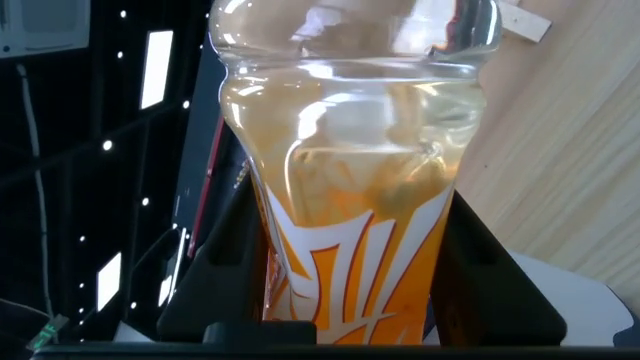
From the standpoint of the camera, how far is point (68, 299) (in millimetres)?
3119

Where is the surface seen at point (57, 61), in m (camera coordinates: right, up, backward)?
(-1.782, 0.814, -2.246)

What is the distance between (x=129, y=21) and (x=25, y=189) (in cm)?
148.7

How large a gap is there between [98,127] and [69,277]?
4.806 feet

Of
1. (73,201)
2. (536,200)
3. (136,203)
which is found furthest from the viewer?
(136,203)

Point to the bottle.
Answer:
(349, 200)

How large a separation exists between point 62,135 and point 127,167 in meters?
0.712

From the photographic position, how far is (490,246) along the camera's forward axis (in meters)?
0.084

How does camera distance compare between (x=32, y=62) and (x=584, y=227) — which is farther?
(x=32, y=62)

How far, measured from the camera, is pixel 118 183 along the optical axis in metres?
3.140

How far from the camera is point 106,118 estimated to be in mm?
2744

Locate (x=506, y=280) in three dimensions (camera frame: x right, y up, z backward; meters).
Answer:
(0.044, -0.023, -0.075)

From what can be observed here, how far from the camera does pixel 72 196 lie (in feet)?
9.049

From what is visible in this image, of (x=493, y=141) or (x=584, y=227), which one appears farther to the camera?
(x=493, y=141)

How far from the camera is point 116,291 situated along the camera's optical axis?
3702 mm

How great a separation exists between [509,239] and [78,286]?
3.960 metres

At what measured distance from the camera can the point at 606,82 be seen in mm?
202

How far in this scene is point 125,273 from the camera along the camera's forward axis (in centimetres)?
373.1
